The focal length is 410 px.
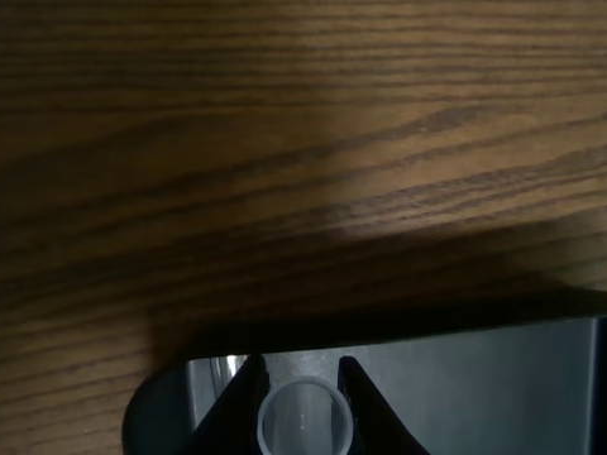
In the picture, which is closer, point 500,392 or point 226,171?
point 226,171

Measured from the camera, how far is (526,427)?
16.5 cm

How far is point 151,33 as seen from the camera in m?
0.134

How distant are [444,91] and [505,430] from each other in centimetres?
13.6

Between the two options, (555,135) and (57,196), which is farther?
(555,135)

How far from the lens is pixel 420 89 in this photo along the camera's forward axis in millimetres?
151

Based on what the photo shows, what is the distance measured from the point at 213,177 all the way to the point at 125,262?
4.2 cm

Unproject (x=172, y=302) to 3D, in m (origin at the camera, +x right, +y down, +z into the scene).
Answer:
(-0.046, 0.027, 0.144)

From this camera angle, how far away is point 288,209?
0.145 meters

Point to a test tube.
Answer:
[306, 417]

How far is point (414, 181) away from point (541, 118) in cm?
5.8

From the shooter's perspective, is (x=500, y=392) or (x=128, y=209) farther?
(x=500, y=392)

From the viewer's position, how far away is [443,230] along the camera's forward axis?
15.4 centimetres

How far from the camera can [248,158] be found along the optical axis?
14.2 centimetres

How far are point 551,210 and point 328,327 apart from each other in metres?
0.100

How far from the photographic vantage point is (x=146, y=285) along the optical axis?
142 mm

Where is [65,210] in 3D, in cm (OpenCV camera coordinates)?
(-8.0, -0.6, 13.6)

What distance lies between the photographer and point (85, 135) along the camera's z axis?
13.4 cm
